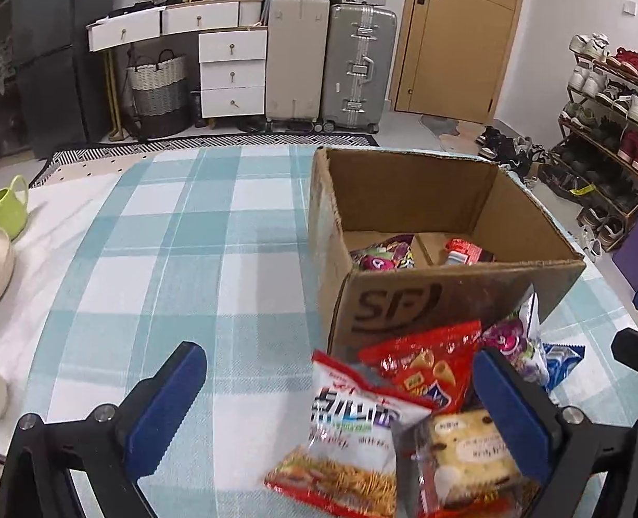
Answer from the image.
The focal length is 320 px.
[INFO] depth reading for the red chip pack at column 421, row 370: 21.2 cm
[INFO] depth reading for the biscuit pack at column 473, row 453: 16.4 cm
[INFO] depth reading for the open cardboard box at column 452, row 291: 21.3 cm
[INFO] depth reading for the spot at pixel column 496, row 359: 9.1 cm
